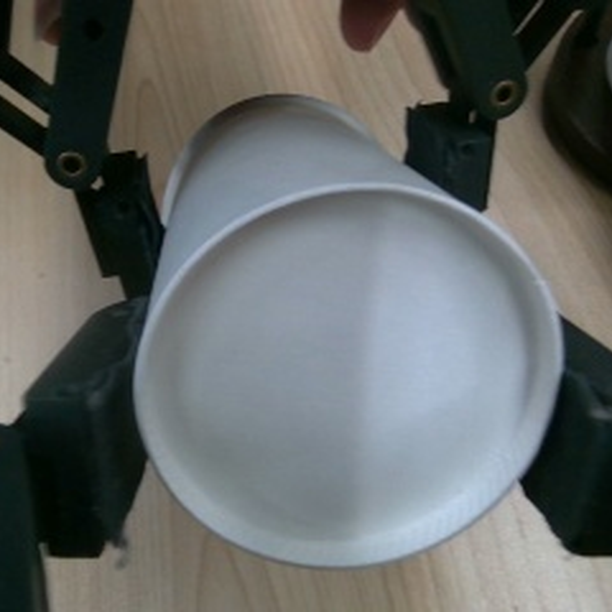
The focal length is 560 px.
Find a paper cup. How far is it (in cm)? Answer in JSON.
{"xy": [348, 358], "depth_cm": 6.8}
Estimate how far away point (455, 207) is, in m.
0.061
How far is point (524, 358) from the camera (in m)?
0.070
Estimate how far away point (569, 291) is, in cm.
17.9
